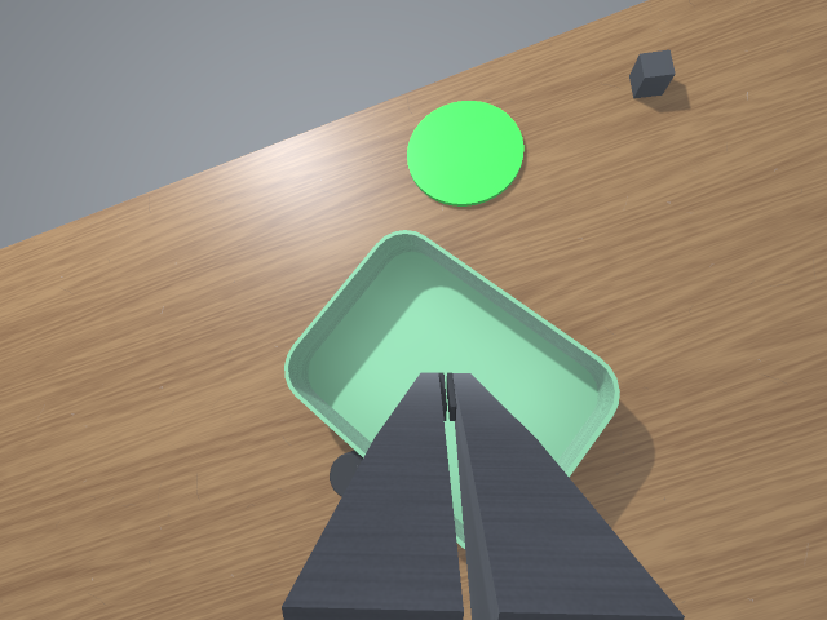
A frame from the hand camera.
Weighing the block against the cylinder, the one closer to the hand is the cylinder.
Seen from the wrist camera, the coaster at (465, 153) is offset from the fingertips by 0.9 inches to the right.
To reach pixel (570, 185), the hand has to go right.
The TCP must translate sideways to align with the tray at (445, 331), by 0.3 inches to the right.
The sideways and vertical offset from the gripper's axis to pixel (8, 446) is 12.4 inches to the left and 4.9 inches down.
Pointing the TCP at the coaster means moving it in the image up.
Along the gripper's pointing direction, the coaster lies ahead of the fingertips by 7.5 inches.
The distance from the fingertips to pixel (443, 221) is 6.6 inches.
